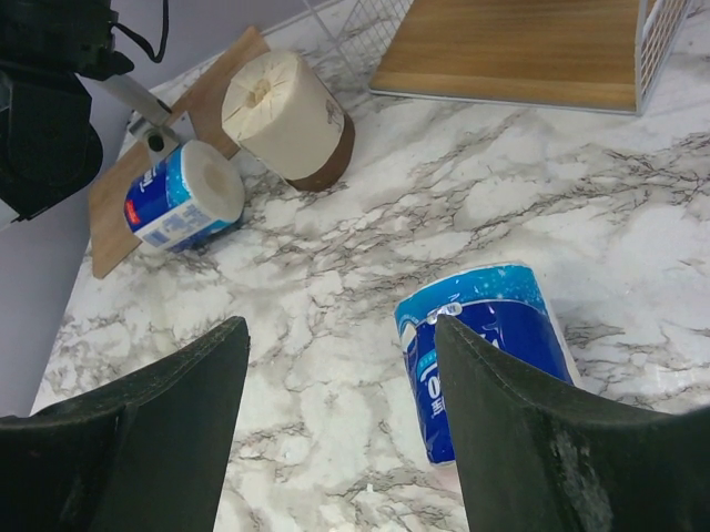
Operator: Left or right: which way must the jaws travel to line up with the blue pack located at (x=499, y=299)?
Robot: right
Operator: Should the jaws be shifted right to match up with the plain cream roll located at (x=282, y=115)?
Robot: No.
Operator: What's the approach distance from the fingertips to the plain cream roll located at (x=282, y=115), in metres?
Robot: 0.309
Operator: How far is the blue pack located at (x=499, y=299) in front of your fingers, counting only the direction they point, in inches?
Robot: 3.0
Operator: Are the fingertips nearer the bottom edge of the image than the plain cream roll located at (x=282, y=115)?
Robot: Yes.
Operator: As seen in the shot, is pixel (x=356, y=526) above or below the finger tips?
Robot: Below.
